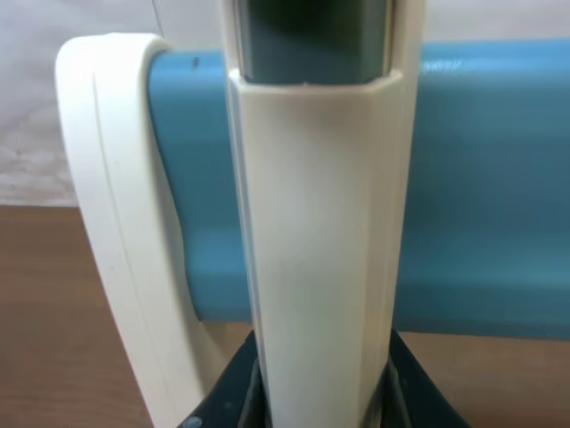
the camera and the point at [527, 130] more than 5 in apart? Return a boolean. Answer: False
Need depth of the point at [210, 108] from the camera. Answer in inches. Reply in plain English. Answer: It's roughly 3.4 in from the lens.
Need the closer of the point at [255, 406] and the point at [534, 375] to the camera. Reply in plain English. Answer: The point at [255, 406], I think.
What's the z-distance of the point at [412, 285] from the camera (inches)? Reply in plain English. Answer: I'd estimate 3.7 in.
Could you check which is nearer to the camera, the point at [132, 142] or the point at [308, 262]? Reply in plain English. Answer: I'd say the point at [308, 262].
